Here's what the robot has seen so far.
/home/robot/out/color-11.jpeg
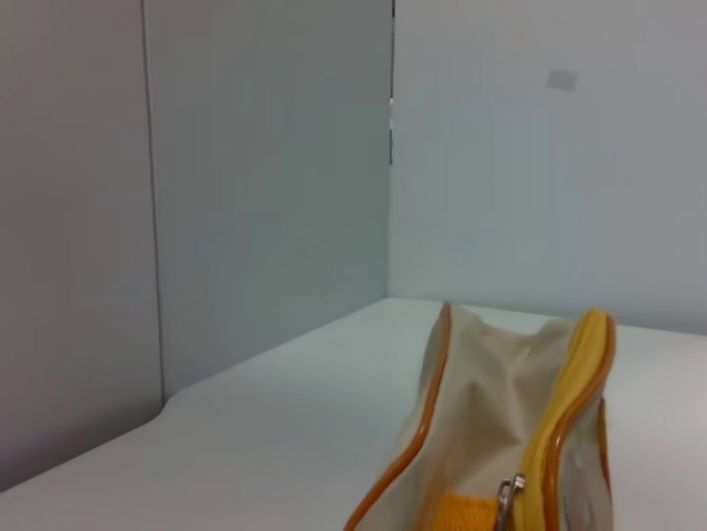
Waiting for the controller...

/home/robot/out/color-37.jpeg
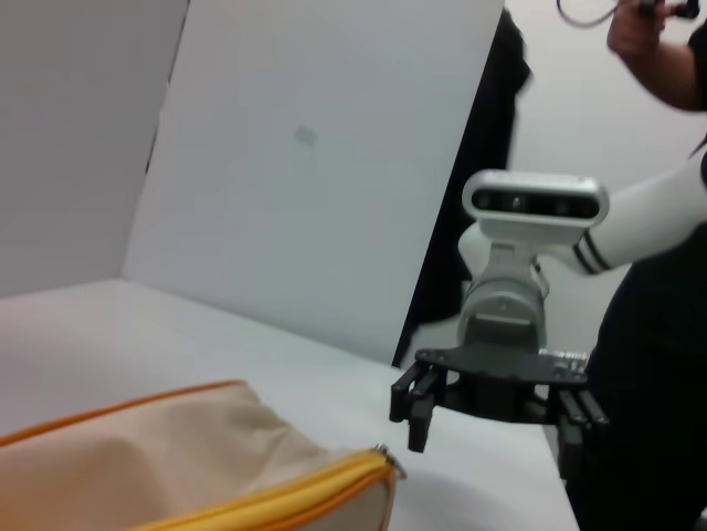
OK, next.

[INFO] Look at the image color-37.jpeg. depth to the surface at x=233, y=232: 91.6 centimeters.
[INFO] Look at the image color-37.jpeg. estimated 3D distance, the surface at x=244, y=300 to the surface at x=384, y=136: 29.0 centimeters.
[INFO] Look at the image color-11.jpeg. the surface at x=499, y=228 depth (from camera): 79.0 centimeters.
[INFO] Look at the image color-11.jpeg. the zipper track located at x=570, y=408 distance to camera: 20.6 centimeters.
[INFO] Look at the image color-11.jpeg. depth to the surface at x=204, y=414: 49.8 centimeters.
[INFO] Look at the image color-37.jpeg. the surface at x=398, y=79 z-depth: 88.7 centimeters.
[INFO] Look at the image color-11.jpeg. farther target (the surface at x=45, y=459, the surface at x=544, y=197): The surface at x=544, y=197.
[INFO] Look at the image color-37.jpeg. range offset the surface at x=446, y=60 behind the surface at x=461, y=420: 13.5 centimeters.
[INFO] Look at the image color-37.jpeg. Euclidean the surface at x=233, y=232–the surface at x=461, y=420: 39.3 centimeters.
